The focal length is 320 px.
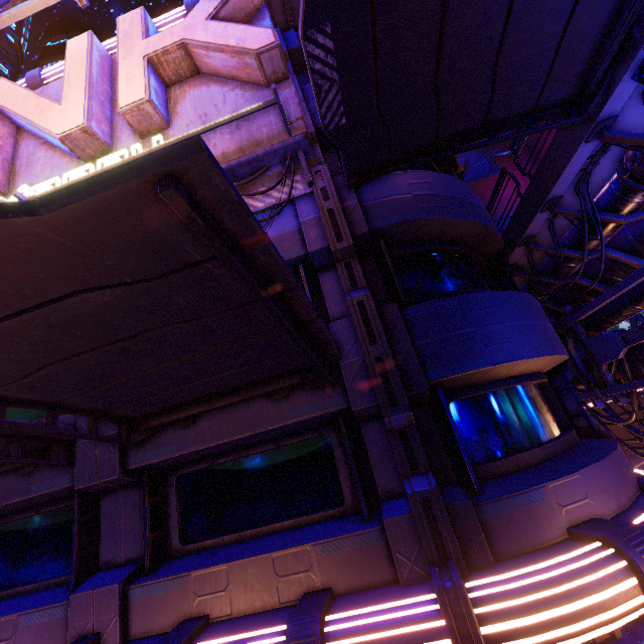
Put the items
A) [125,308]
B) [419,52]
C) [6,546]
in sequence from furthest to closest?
[6,546], [419,52], [125,308]

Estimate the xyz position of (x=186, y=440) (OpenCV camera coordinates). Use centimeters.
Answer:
(-233, 203, 554)

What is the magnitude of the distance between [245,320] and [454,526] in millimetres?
3789

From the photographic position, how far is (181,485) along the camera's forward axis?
19.7 ft

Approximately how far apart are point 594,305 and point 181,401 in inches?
403

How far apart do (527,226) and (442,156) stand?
4039mm

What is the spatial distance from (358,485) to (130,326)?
152 inches

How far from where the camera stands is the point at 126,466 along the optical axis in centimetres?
561

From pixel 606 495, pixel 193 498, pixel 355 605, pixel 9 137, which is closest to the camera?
pixel 355 605

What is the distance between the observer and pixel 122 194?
167 centimetres

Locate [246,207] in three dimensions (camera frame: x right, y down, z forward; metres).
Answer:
(-0.48, -0.72, 2.04)

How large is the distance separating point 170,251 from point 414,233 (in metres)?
5.27

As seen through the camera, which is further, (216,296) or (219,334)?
(219,334)

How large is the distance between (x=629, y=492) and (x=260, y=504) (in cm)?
582

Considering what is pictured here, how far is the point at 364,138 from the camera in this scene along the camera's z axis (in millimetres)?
5297

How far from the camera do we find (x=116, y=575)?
17.0 feet

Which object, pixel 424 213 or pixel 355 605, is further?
pixel 424 213

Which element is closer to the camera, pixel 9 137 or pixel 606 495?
pixel 606 495

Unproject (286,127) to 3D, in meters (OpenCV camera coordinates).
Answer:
(-0.65, -3.56, 5.89)

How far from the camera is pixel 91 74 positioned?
699cm

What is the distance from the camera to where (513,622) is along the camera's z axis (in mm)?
3332

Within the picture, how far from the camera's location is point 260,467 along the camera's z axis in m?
5.82

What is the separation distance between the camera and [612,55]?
15.3 ft
